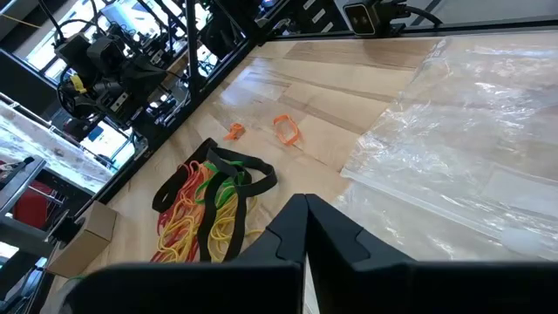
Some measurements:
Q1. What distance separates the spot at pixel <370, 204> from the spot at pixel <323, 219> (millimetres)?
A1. 153 millimetres.

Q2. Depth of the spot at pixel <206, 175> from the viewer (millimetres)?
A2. 413 millimetres.

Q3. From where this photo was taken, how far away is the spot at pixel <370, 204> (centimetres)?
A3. 22.1 centimetres.

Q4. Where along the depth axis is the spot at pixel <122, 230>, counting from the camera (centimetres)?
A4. 53.2 centimetres.

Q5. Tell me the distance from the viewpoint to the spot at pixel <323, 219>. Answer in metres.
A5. 0.081 metres.

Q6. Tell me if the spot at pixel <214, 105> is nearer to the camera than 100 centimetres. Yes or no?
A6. Yes.

